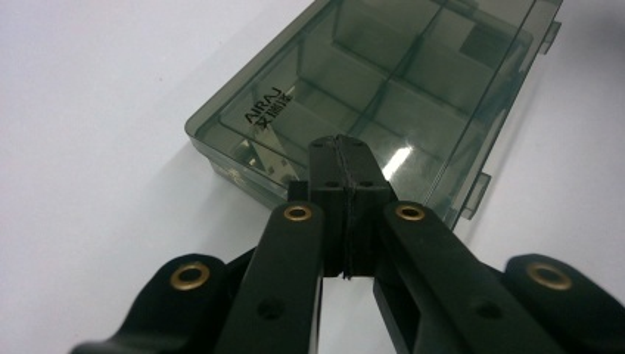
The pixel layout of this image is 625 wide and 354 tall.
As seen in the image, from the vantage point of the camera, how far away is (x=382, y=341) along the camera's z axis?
169 millimetres

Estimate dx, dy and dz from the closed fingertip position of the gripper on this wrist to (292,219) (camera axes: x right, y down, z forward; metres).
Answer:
(-0.009, 0.014, -0.032)

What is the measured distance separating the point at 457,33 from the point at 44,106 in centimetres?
28.9

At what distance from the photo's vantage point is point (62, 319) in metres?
0.161

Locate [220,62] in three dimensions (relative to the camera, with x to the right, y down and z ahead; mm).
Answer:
(-69, -86, 240)

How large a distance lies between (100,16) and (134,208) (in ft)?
0.554

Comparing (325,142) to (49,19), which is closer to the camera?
(325,142)

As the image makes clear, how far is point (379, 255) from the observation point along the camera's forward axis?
0.084 m

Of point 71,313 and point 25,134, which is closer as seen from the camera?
point 71,313

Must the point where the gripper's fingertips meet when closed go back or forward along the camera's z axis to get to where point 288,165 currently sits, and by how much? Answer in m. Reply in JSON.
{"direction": "forward", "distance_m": 0.050}

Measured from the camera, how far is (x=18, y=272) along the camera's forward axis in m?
0.168

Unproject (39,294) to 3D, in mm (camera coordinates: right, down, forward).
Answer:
(-142, 61, 165)

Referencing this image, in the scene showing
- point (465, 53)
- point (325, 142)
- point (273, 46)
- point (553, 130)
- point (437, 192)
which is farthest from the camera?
point (553, 130)

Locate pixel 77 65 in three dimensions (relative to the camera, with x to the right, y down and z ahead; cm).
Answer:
(-16.9, -8.0, 22.8)

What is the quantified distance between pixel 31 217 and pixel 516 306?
9.14 inches

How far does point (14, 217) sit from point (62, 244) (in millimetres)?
34

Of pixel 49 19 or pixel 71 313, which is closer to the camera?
pixel 71 313

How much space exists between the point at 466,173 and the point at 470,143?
18mm

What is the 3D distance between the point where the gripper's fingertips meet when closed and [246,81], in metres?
0.095

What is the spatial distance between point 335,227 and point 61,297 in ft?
0.543

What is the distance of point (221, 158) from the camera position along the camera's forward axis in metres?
0.161

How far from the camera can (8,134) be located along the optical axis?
0.201 metres

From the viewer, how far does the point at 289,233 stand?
0.070 metres

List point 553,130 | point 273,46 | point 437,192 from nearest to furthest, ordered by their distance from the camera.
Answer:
point 437,192
point 273,46
point 553,130

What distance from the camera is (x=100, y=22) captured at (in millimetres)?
247

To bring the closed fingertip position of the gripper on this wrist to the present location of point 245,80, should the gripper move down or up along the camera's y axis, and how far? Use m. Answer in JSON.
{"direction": "up", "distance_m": 0.049}

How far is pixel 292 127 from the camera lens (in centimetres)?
17.0
